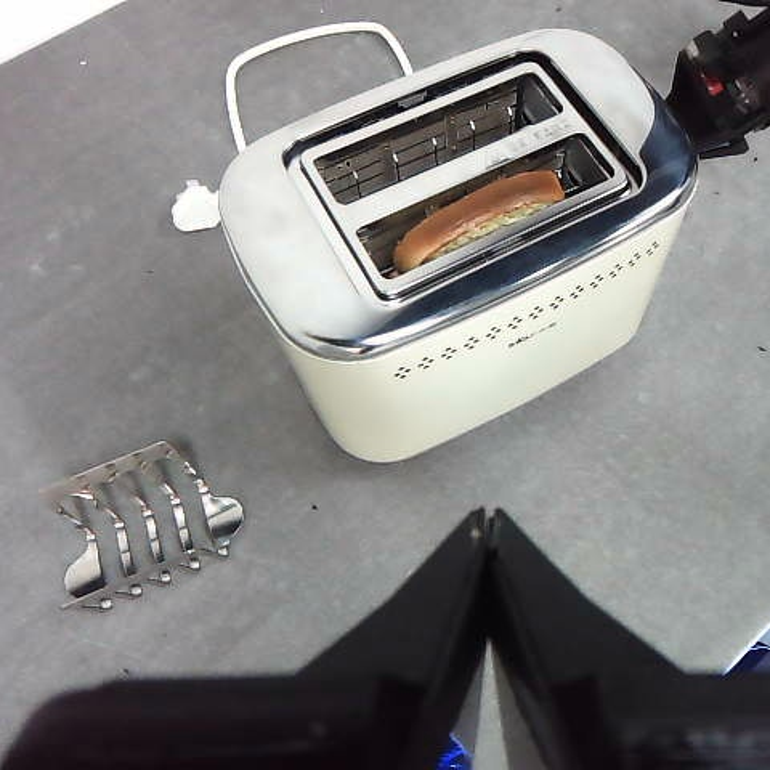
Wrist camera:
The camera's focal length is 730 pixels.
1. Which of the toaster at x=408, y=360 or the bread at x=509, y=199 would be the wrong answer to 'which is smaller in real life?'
the toaster
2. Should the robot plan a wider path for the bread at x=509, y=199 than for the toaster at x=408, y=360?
no
